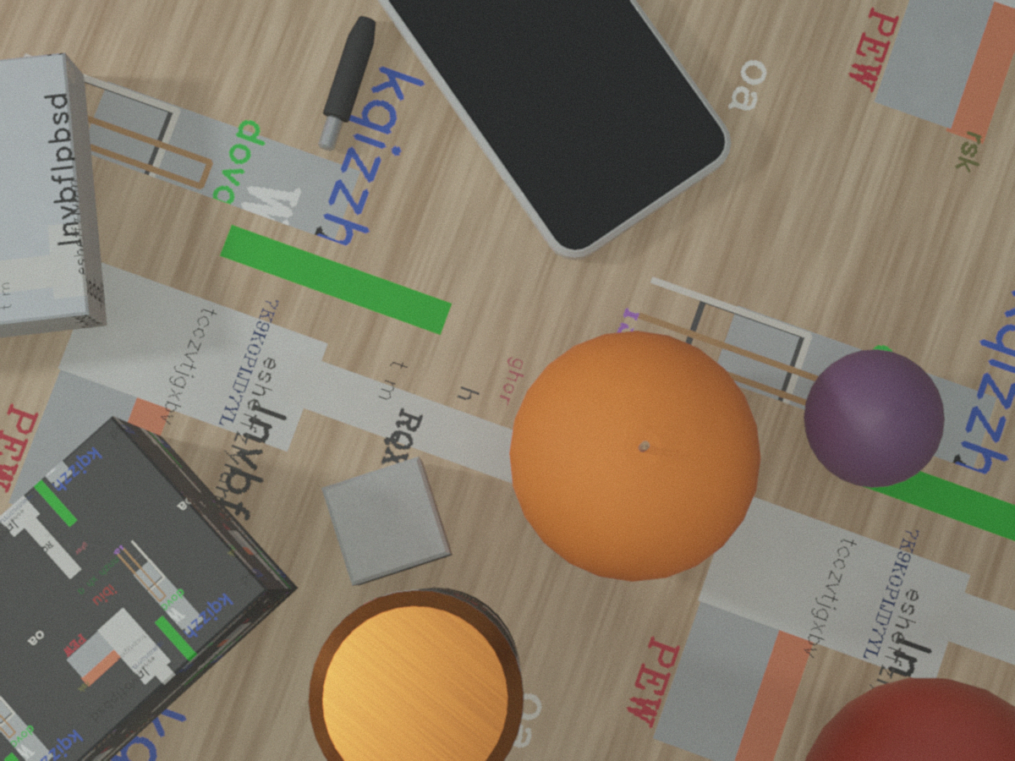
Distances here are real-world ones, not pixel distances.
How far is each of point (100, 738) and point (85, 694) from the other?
0.042 feet

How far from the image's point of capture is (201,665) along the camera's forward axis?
0.543m

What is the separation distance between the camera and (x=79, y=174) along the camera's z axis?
0.573m

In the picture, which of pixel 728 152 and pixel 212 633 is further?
pixel 728 152

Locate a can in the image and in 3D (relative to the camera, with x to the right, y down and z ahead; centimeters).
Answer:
[418,681], at (-2.2, 7.4, 44.6)

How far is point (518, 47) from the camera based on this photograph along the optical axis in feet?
1.942

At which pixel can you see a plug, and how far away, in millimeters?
(348, 80), 590 millimeters

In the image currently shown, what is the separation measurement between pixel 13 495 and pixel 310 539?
0.316 feet

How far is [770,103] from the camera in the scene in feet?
1.964

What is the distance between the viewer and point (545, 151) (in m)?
0.588

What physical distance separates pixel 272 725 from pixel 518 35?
234mm

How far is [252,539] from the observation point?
1.894 feet

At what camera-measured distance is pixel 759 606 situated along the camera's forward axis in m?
0.581

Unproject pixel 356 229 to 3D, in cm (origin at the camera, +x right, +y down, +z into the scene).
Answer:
(-4.9, -4.9, 59.4)

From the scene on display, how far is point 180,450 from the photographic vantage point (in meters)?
0.586

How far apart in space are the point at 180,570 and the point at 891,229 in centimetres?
25.4

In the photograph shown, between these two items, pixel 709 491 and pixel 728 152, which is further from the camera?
pixel 728 152

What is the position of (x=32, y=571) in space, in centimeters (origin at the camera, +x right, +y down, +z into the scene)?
(-13.2, 5.3, 50.7)
